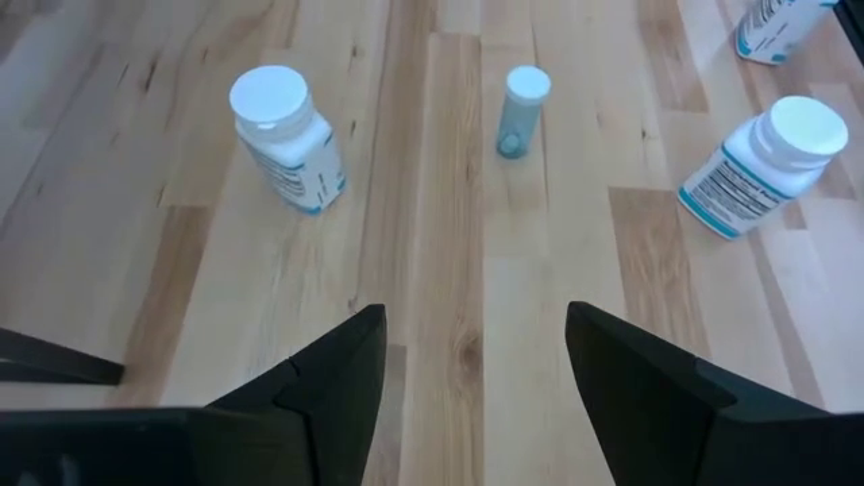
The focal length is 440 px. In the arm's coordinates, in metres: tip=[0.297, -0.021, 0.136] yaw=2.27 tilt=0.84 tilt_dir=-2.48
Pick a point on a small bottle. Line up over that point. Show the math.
Small bottle: pixel (529, 83)
Going straight down, the gripper lands at: (445, 408)
Error right in the image ≈ 0.048 m
Error up in the image ≈ 0.172 m
Image right, in the arm's axes = (cos(yaw), sin(yaw)) = (cos(2.27), sin(2.27)) = (-0.644, 0.765)
Image up, in the arm's axes = (-sin(yaw), cos(yaw)) = (-0.765, -0.644)
Move = error right * image right + error up * image up = 0.048 * (-0.644, 0.765) + 0.172 * (-0.765, -0.644) = (-0.162, -0.074) m
Goal = tip + move = (0.297, -0.021) + (-0.162, -0.074) = (0.135, -0.095) m
Distance to move = sqrt((-0.162)^2 + (-0.074)^2) = 0.178 m
Lined up to begin with (within 0.02 m)? 0.178 >= 0.02, so no
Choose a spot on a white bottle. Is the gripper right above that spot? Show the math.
White bottle: pixel (766, 164)
Going straight down, the gripper lands at: (445, 408)
Error right in the image ≈ 0.172 m
Error up in the image ≈ 0.116 m
Image right, in the arm's axes = (cos(yaw), sin(yaw)) = (cos(2.27), sin(2.27)) = (-0.644, 0.765)
Image up, in the arm's axes = (-sin(yaw), cos(yaw)) = (-0.765, -0.644)
Move = error right * image right + error up * image up = 0.172 * (-0.644, 0.765) + 0.116 * (-0.765, -0.644) = (-0.200, 0.057) m
Goal = tip + move = (0.297, -0.021) + (-0.200, 0.057) = (0.097, 0.036) m
Distance to move = sqrt((-0.200)^2 + 0.057^2) = 0.208 m
Lined up (within 0.02 m)? 0.208 >= 0.02, so no
